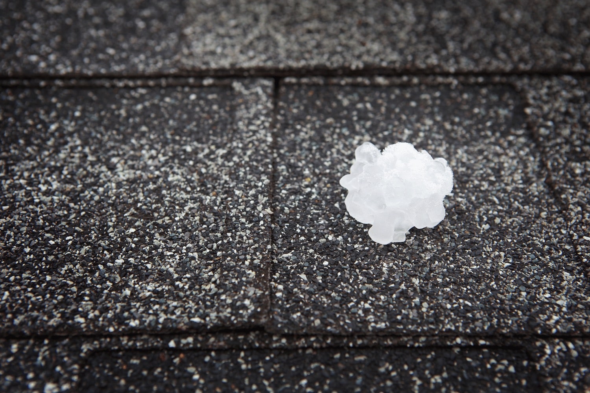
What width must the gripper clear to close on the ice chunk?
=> about 1.7 in
